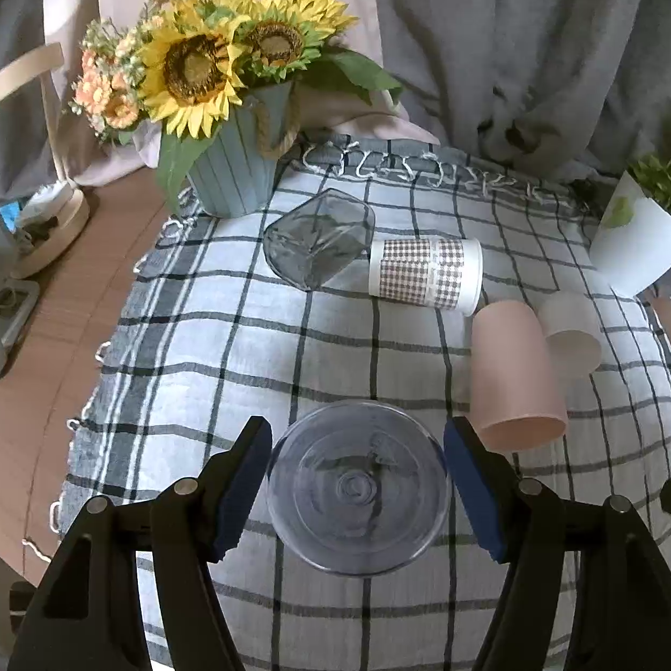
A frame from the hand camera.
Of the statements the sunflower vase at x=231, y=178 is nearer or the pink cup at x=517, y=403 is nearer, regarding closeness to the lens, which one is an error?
the sunflower vase is nearer
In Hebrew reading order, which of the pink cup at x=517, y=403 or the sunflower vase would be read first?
the pink cup
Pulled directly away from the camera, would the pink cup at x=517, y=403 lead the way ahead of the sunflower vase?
no
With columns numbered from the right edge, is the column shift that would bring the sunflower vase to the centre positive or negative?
negative
